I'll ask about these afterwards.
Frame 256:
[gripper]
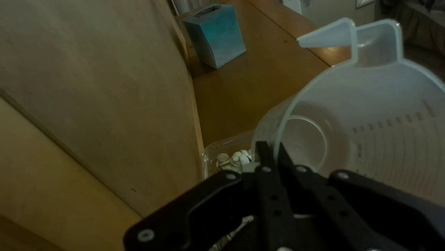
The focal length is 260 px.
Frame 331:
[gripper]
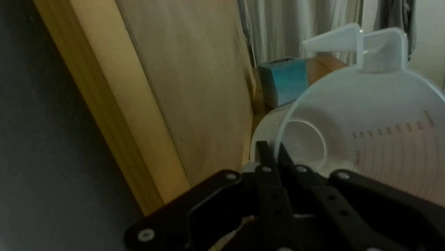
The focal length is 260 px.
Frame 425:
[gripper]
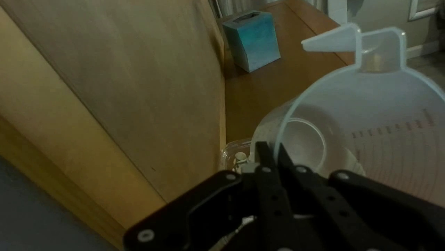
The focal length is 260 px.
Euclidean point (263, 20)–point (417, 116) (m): 0.608
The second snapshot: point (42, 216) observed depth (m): 0.196
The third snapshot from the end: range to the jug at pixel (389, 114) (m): 0.194
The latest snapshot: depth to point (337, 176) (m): 0.120
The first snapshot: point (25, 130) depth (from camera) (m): 0.115
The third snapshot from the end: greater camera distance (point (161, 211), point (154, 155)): point (154, 155)
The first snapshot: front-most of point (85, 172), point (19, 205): point (19, 205)
